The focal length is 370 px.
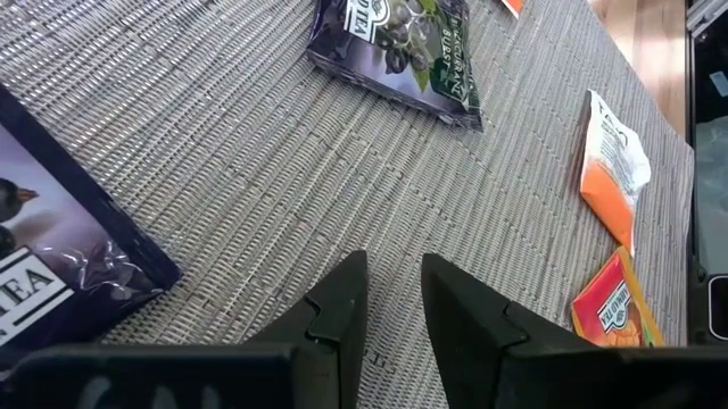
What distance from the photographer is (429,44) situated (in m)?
0.142

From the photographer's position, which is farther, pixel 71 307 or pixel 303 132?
pixel 303 132

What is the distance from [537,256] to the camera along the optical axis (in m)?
0.160

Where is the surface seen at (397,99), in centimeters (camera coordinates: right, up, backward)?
(1.1, 3.9, -13.1)

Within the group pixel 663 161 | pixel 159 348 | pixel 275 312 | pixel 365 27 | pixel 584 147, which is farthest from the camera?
pixel 663 161

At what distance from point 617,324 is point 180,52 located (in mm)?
213

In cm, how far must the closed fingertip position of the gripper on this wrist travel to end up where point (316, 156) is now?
4.3

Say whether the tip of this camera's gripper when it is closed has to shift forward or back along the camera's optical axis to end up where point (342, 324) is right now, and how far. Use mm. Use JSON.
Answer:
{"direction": "back", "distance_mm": 46}

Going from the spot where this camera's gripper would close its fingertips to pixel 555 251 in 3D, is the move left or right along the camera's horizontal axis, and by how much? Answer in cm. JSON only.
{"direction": "right", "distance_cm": 7.7}

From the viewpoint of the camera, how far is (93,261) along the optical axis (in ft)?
0.246

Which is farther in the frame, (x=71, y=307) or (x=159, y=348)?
(x=71, y=307)

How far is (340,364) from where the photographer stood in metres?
0.059

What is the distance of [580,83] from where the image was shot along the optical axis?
0.214 m

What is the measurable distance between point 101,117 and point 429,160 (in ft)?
0.322

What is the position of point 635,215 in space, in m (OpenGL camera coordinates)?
(0.163, -0.004, -0.222)

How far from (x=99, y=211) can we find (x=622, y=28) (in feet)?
1.124

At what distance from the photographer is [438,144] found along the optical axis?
0.140 m

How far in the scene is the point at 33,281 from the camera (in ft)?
0.230

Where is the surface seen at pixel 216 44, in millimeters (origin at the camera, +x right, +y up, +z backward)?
(-41, 44, -100)

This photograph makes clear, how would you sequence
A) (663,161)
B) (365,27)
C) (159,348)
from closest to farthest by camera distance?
(159,348) → (365,27) → (663,161)

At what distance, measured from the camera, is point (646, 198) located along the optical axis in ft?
0.776

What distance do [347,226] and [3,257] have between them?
2.98 inches

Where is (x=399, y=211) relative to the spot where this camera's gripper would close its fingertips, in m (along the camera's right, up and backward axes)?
(0.001, 0.018, -0.013)

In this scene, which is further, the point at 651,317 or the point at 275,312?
the point at 651,317

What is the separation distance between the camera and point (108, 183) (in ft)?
0.266

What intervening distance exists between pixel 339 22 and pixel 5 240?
103 mm

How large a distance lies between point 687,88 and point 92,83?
45.8 centimetres
